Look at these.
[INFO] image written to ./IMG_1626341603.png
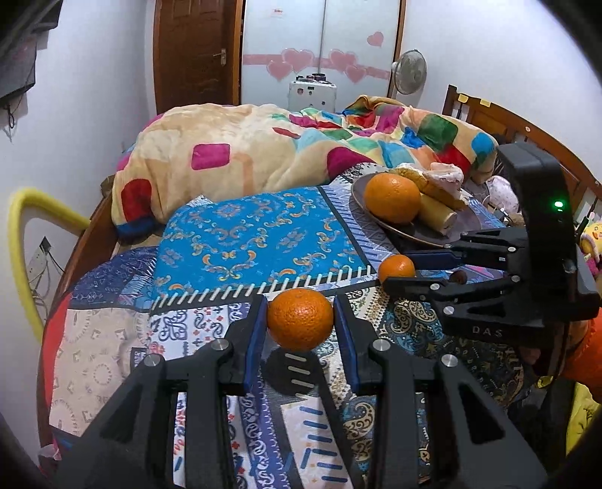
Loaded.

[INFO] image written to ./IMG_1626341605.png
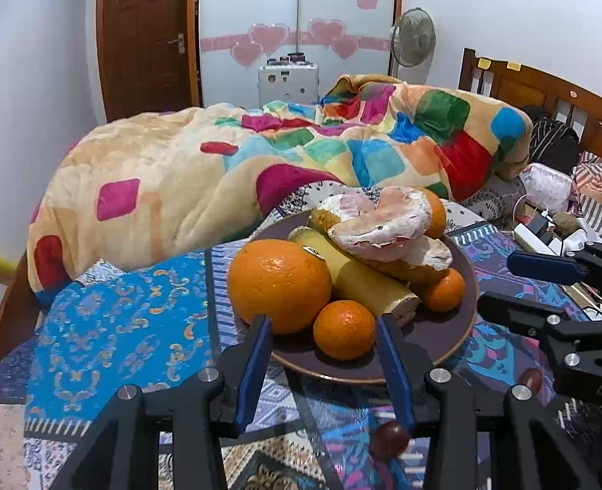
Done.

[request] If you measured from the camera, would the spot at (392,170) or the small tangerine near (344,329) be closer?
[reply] small tangerine near (344,329)
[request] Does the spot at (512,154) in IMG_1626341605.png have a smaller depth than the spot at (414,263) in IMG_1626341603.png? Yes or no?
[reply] No.
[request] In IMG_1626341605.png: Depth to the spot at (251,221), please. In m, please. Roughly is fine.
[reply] 0.42
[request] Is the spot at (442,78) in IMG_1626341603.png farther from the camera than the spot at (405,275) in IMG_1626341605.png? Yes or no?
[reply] Yes.
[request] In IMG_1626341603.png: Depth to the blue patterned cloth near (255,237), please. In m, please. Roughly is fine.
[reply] 0.24
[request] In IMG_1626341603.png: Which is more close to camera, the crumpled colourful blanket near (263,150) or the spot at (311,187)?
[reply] spot at (311,187)
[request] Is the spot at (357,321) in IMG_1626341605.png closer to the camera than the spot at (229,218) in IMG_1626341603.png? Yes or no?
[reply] Yes.
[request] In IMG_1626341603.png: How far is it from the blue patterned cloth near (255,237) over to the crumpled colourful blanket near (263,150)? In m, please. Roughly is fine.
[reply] 0.34
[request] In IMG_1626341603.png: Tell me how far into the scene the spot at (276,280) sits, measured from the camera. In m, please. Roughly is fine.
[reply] 0.20
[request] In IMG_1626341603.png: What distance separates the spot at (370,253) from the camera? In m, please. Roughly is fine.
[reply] 0.23
